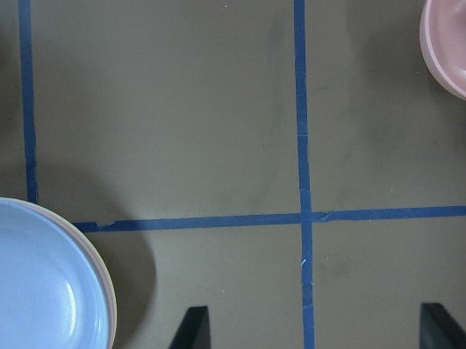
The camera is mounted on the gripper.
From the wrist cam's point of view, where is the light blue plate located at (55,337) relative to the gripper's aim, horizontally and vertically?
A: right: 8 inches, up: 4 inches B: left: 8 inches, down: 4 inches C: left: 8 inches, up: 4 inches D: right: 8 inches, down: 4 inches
B: left: 8 inches, down: 4 inches
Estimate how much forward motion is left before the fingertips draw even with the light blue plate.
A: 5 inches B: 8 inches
B: 8 inches
